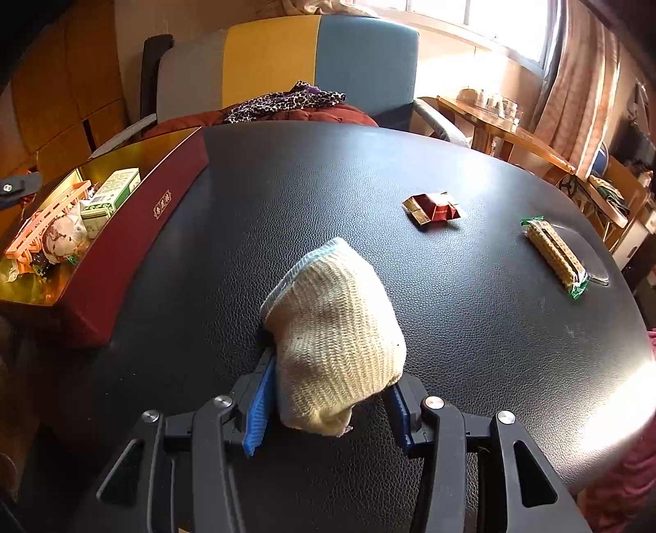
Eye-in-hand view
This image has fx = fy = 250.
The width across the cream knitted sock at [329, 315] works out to 6.0cm.
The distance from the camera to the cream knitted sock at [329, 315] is 9.2cm.
